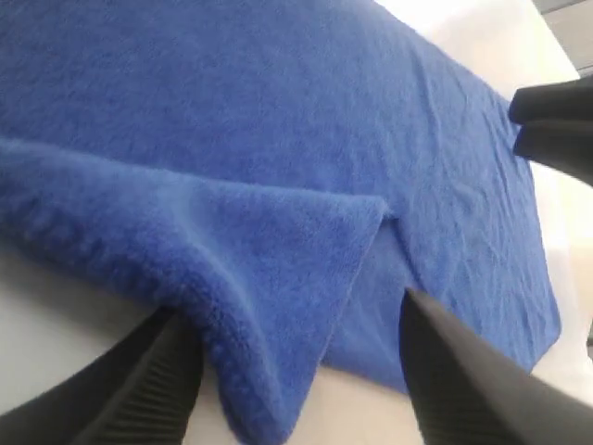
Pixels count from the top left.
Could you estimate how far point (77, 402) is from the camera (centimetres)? 7.0 centimetres
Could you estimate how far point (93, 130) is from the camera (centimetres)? 12.5 centimetres
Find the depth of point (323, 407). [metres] 0.181 metres
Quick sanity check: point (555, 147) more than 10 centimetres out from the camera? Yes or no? yes
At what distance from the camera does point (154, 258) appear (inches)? 4.5 inches
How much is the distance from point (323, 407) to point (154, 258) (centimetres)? 10.5 centimetres
